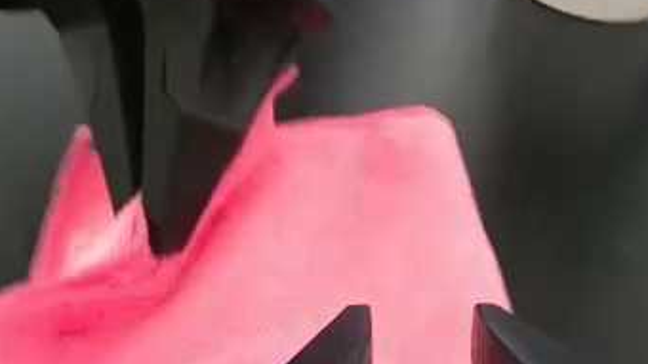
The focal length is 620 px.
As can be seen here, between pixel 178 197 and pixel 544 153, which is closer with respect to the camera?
pixel 178 197

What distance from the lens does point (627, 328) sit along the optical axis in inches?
7.76

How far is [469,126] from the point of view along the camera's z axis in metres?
0.27

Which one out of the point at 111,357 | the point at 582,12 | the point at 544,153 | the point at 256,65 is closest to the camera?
the point at 111,357

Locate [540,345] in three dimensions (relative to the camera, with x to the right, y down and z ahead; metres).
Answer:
(0.031, 0.023, 0.084)

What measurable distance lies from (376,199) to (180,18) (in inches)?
2.98

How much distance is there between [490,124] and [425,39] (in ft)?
0.23

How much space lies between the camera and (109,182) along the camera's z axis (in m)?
0.16

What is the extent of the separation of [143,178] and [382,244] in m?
0.07

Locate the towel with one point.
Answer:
(269,355)

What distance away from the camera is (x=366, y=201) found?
18.5cm

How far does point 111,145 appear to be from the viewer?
0.507 feet

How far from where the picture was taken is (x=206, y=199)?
0.17 m

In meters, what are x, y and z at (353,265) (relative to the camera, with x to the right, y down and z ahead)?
(0.008, 0.023, 0.168)

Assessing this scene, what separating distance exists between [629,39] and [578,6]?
1.30 inches

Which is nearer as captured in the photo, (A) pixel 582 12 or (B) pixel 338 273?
(B) pixel 338 273

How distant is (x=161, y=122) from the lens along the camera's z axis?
0.15 meters

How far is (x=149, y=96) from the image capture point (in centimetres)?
14.9
